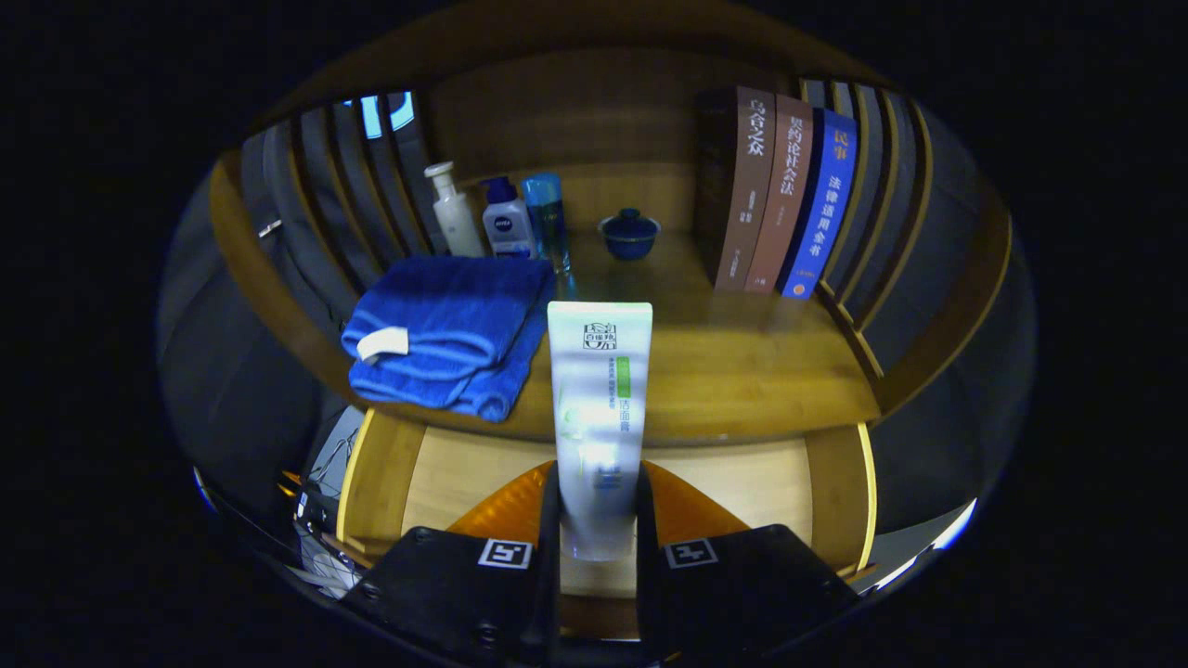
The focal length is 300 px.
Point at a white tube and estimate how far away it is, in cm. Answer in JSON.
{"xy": [600, 332], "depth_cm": 10.6}
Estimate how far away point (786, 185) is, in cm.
19.3
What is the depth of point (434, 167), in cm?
24.6
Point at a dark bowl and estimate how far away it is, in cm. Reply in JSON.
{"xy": [628, 233], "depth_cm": 32.2}
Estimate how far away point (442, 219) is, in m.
0.30
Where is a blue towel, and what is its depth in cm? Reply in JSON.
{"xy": [456, 383], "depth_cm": 21.8}
